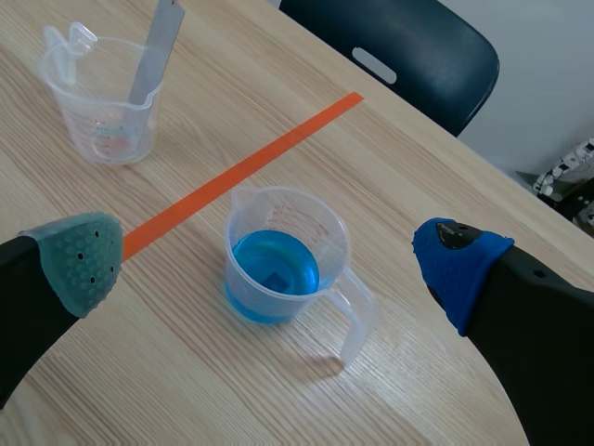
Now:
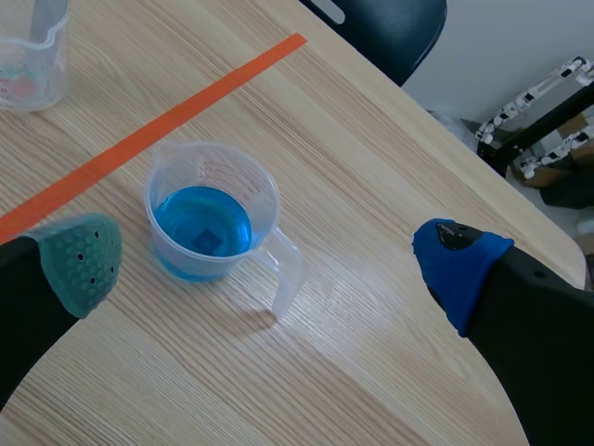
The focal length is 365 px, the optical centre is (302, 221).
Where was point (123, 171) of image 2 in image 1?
[198, 217]
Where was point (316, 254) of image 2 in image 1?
[382, 300]
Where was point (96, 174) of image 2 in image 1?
[174, 219]
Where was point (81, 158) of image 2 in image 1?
[162, 205]
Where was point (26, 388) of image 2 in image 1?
[103, 423]
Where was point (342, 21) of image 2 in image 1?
[393, 81]
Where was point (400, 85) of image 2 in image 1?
[456, 135]
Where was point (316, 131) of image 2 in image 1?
[376, 180]
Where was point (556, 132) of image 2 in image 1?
out of view
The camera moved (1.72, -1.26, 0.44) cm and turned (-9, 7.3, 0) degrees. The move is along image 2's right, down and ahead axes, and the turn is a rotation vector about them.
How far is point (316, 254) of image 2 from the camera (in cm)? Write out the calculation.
Match in image 1: (382, 300)
Lens distortion: small
With the camera's turn undone = (382, 300) rotated by (9, -7.3, 0) degrees = (333, 240)
Disparity in x = 333 - 316 = 17 px
Pixels from centre = 333 - 302 = 31 px
Depth = (focal length * move right - pixels from centre * move ahead) / disparity = (365 * 1.72 - 31 * 0.44) / 17 = (627.8 - 13.64) / 17 = 614.16 / 17 = 36.1 cm
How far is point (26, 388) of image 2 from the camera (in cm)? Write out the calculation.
Match in image 1: (103, 423)
Lens distortion: small
With the camera's turn undone = (103, 423) rotated by (9, -7.3, 0) degrees = (56, 366)
Disparity in x = 56 - 26 = 30 px
Pixels from centre = 56 - 302 = -246 px
Depth = (focal length * move right - pixels from centre * move ahead) / disparity = (365 * 1.72 - (-246) * 0.44) / 30 = (627.8 - (-108.24)) / 30 = 736.04 / 30 = 24.5 cm
